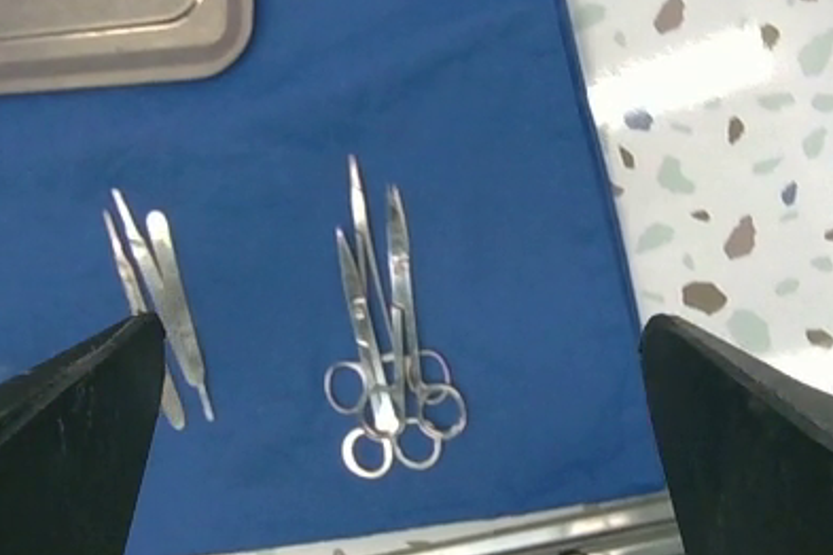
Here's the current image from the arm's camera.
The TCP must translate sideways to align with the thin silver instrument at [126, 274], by 16.7 centimetres to the left.
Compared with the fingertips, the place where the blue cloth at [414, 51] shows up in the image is higher.
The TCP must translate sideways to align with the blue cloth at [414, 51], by 0.4 centimetres to the right.
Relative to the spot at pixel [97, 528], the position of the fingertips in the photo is higher.
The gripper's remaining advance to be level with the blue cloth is 28.1 centimetres.
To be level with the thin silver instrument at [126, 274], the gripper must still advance 21.6 centimetres.
